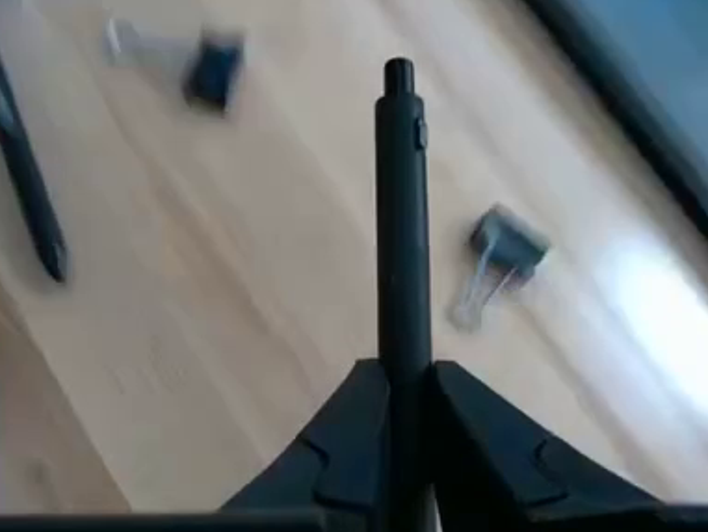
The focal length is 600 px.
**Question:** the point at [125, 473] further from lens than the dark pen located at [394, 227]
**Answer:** yep

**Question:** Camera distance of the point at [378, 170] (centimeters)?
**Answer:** That's 12.0 centimeters.

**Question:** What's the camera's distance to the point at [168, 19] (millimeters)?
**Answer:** The camera is 280 millimeters from the point at [168, 19].

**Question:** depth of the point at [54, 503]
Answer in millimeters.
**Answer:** Looks like 184 millimeters.

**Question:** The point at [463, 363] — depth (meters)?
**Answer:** 0.260 meters, roughly.

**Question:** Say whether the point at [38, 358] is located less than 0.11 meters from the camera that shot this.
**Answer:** nope

